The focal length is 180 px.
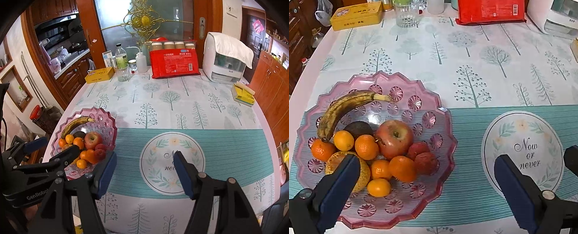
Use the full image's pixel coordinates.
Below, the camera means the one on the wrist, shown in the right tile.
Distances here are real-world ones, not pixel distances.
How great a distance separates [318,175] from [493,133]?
1.116 ft

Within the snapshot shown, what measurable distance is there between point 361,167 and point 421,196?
9.7 centimetres

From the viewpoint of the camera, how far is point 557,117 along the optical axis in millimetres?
376

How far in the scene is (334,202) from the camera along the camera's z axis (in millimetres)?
75

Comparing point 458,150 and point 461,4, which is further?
point 461,4

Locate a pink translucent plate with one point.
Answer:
(426, 96)

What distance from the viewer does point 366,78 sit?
1.090ft

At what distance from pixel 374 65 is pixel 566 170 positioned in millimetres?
536

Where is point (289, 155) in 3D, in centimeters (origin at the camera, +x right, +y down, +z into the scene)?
(-32.0, 9.3, 30.5)

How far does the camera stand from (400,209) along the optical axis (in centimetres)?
22.7

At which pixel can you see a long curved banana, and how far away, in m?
(347, 108), 0.299 m

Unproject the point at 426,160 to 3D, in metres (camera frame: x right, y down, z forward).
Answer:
(-0.009, 0.062, 0.252)

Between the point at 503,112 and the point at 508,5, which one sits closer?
the point at 503,112

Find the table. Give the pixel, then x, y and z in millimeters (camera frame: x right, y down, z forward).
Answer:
(485, 49), at (153, -193, 486)

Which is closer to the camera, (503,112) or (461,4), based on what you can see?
(503,112)

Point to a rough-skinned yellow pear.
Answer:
(364, 174)

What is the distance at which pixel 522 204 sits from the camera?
7.4 cm

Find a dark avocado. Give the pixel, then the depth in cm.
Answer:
[358,129], 28.9 cm

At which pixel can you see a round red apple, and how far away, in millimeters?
(395, 139), 278 millimeters

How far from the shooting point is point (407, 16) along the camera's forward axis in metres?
0.505

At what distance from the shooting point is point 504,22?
57.7 centimetres

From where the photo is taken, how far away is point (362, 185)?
24.4 centimetres

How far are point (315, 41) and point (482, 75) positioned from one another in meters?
1.621
